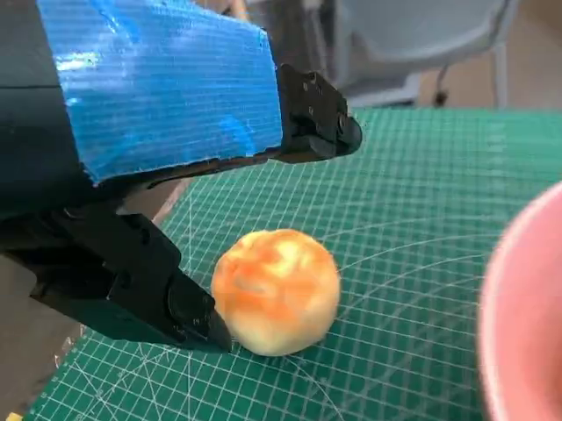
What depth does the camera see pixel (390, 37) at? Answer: 75.5 cm, roughly.
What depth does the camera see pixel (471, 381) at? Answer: 17.9 cm, roughly.
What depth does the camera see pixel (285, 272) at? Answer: 19.1 cm, roughly.
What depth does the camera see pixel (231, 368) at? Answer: 20.7 cm, roughly.
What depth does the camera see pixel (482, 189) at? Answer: 26.4 cm, roughly.
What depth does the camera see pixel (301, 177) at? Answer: 31.2 cm, roughly.
